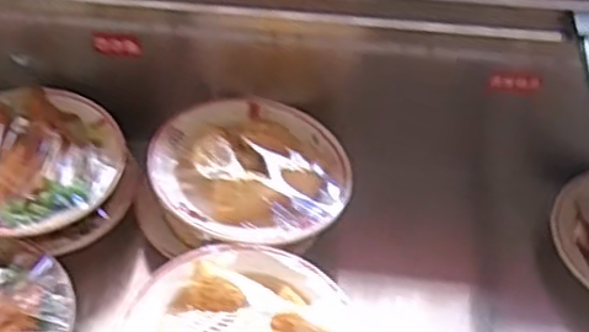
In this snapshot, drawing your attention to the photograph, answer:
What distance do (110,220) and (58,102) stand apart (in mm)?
110

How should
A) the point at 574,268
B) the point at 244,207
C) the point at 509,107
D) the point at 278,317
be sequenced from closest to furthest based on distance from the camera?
the point at 278,317 → the point at 244,207 → the point at 574,268 → the point at 509,107

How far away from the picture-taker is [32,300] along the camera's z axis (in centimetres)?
53.5

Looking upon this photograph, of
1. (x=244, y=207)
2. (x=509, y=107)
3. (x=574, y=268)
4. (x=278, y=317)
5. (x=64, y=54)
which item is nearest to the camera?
(x=278, y=317)

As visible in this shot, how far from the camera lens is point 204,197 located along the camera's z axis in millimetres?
577

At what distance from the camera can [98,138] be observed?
62.0cm

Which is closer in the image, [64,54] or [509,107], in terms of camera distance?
[64,54]

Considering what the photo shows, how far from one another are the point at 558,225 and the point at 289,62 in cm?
26.0

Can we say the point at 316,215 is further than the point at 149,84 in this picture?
No

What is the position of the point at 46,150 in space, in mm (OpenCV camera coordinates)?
(-190, -12, 588)

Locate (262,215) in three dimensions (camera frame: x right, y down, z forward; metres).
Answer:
(-0.023, 0.036, 0.564)

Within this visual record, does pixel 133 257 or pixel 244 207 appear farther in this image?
pixel 133 257

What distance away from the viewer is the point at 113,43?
0.628m

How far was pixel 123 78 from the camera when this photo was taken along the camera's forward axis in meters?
0.779

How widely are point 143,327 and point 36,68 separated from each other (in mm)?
349

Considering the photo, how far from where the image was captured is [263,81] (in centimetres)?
69.6

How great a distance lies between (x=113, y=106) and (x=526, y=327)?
46.0 centimetres

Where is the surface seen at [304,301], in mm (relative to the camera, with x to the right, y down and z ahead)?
(6, 89, 514)

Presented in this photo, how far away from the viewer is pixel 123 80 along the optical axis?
0.779 m

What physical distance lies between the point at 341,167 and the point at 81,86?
30.1 centimetres

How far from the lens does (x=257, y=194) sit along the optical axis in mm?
566

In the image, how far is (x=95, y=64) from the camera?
0.761m

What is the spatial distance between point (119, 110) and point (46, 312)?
0.298 meters
